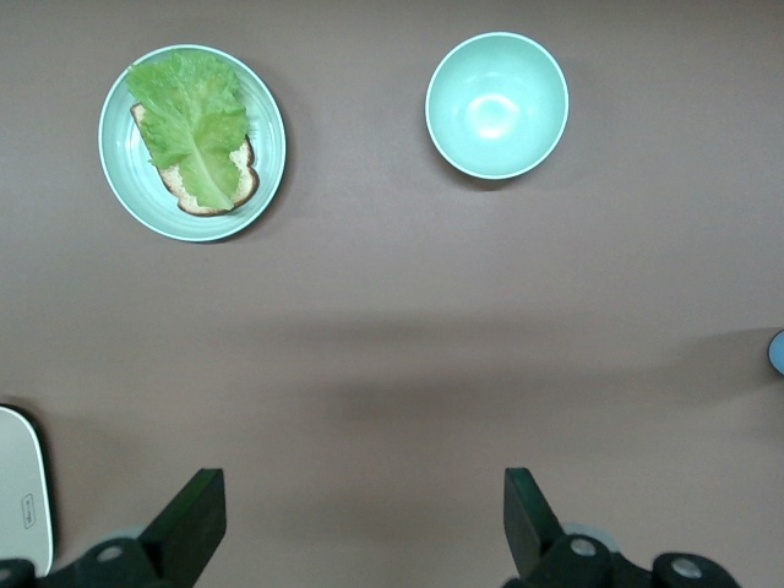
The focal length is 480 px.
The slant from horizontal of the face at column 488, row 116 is 5°.
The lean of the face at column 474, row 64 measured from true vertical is 42°.
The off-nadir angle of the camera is 8°.
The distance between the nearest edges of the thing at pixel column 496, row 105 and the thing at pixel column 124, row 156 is 14.8 cm.
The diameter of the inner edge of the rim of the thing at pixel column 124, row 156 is 19.2 cm.
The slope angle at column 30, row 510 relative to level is 75°.
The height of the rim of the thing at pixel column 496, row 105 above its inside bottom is 4.3 cm.
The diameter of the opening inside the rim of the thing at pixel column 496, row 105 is 12.5 cm.
